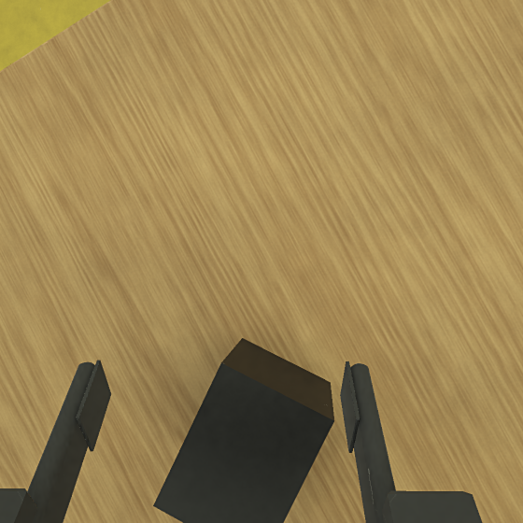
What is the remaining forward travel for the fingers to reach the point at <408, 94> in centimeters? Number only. 9.2
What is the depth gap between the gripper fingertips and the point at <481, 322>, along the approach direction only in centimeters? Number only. 4.2
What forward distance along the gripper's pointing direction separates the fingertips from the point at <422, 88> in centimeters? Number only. 9.3
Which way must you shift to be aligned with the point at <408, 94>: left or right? right
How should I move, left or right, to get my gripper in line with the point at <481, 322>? right
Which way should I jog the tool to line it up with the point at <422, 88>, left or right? right
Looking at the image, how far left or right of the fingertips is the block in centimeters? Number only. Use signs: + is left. -0.6
